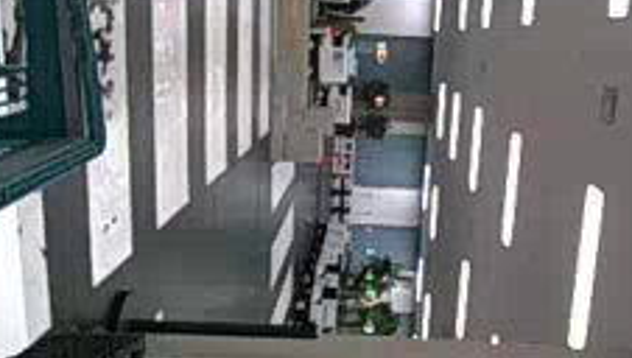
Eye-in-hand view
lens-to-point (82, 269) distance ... 2.46 m.
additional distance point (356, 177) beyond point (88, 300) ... 9.91 m.
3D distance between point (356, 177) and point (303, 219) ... 2.47 m.
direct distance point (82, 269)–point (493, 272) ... 5.63 m.
